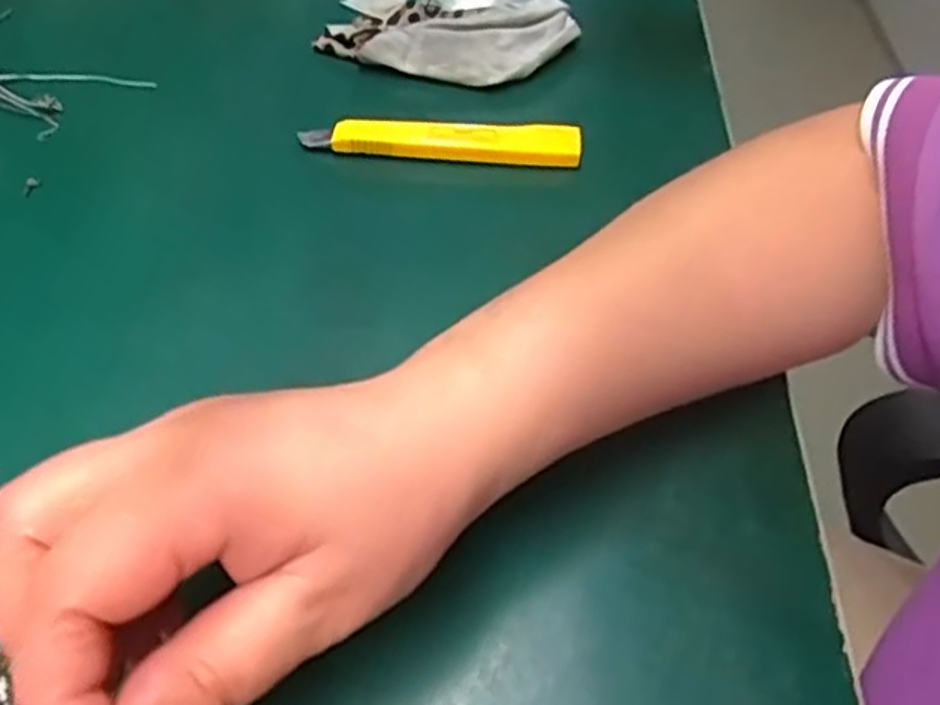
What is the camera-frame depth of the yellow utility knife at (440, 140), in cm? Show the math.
Edge pixels: (297, 138), (582, 147)
Actual size across the line of sight ≈ 13.1 cm
Size in pixels = √((582 − 297)² + (147 − 138)²) = 285 px
Focal length ≈ 860 px
Depth = focal length × actual size ÷ size in pixels = 860 × 13.1 ÷ 285 = 39.5 cm
